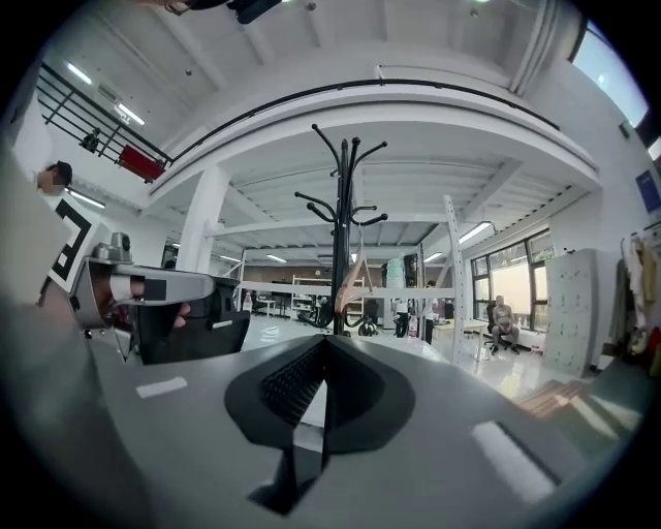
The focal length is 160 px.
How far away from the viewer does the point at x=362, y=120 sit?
92.1cm

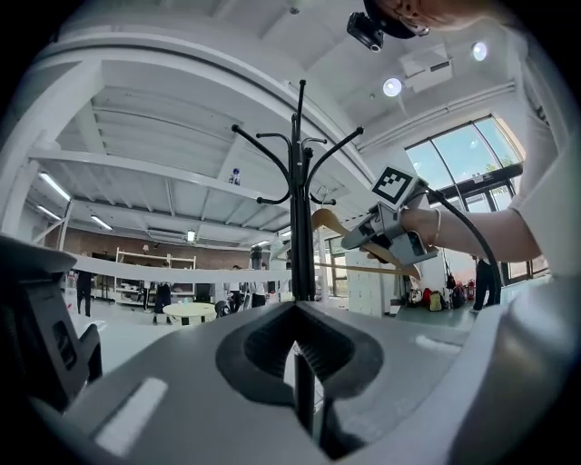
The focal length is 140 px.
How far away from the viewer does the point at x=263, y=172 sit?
191.0cm

